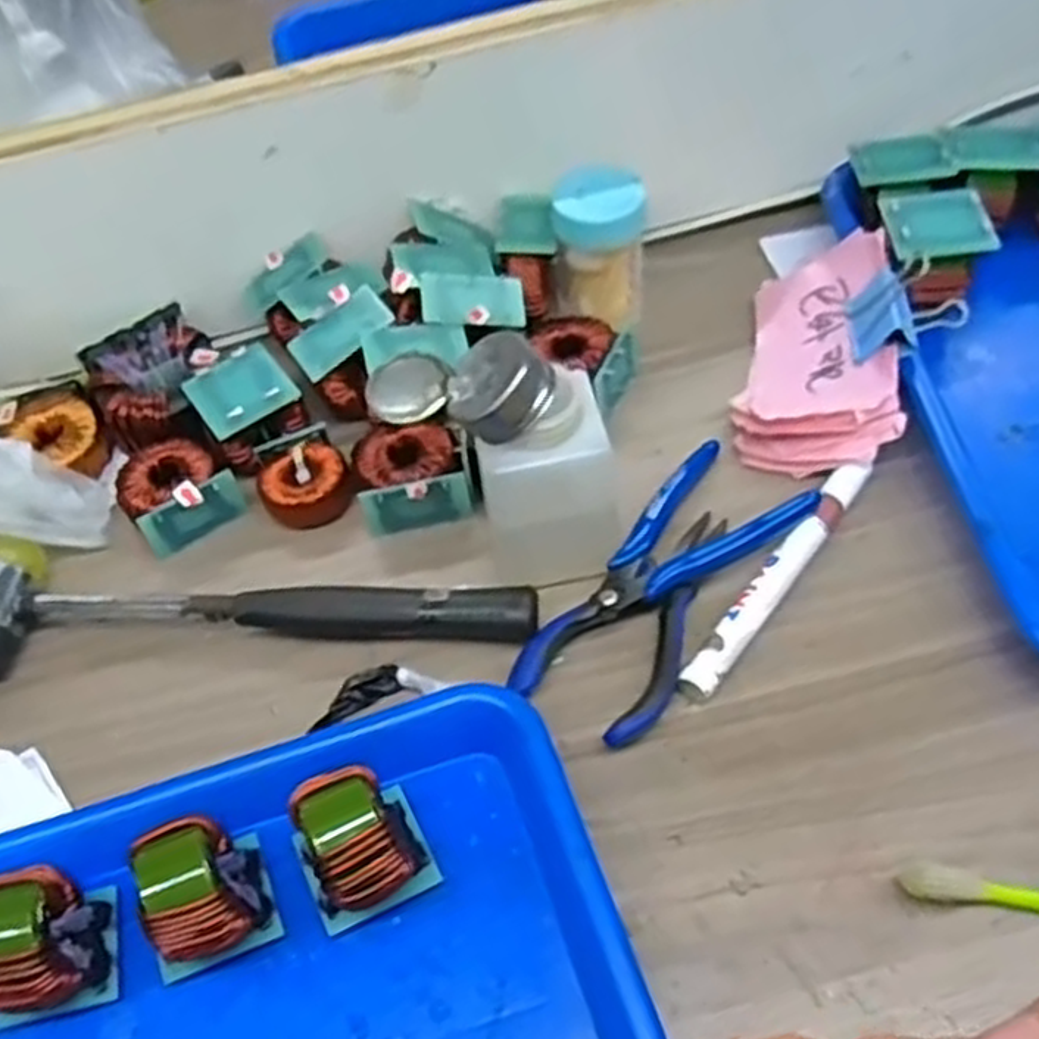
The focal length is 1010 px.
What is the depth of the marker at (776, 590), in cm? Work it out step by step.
Edge pixels: (866, 462), (688, 698)
Real size across the view ≈ 12.7 cm
Size in the image = √((866 − 688)² + (698 − 462)²) = 296 px
Depth = focal length × real size / size in the image = 1010 × 12.7 / 296 = 43.3 cm
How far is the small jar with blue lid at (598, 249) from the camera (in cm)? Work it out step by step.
Edge pixels: (615, 166), (615, 334)
Real size across the view ≈ 8.5 cm
Size in the image = 334 − 166 = 168 px
Depth = focal length × real size / size in the image = 1010 × 8.5 / 168 = 51.1 cm
